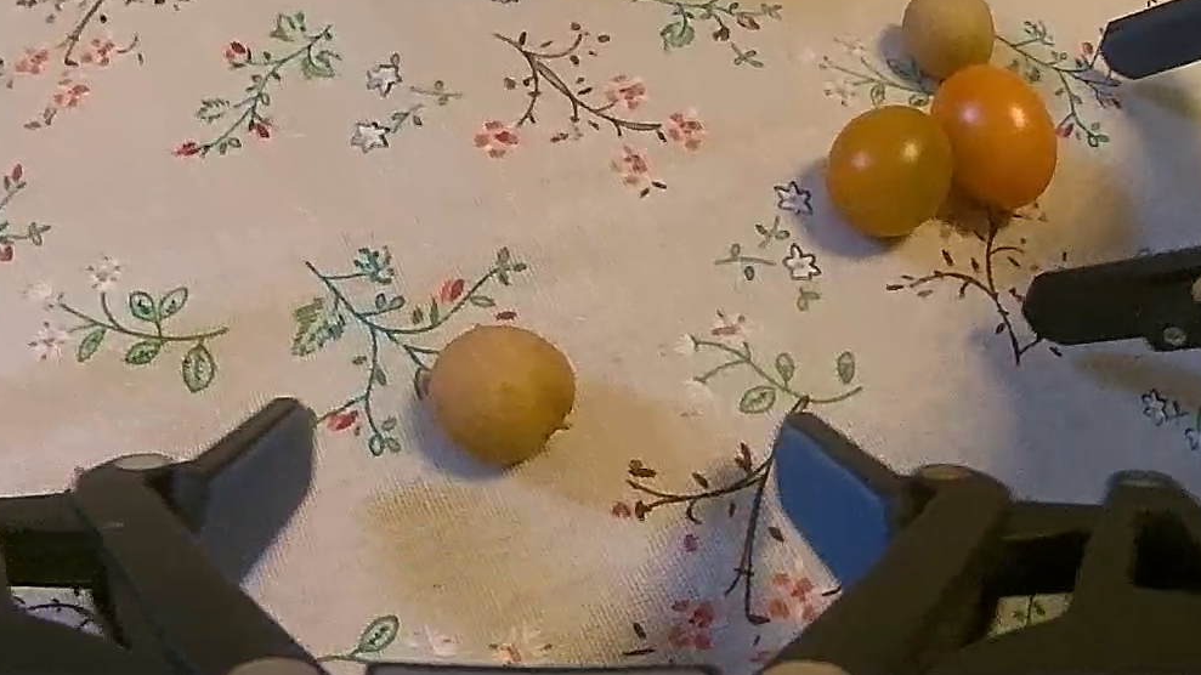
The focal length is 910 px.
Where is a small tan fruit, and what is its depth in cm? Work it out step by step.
Location: (503, 391)
Endpoints: (453, 444), (547, 339)
Size in the image = sqrt((547 - 453)^2 + (444 - 339)^2) = 141 px
Physical size: about 2.5 cm
Distance = focal length * physical size / size in the image = 910 * 2.5 / 141 = 16.1 cm
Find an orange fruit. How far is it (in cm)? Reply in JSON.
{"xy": [993, 135], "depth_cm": 19.0}
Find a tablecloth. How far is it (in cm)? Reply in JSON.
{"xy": [83, 135], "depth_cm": 20.5}
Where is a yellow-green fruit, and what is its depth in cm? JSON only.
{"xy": [888, 171], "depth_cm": 18.7}
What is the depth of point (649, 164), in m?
0.208
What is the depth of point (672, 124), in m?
0.214
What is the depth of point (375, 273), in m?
0.187
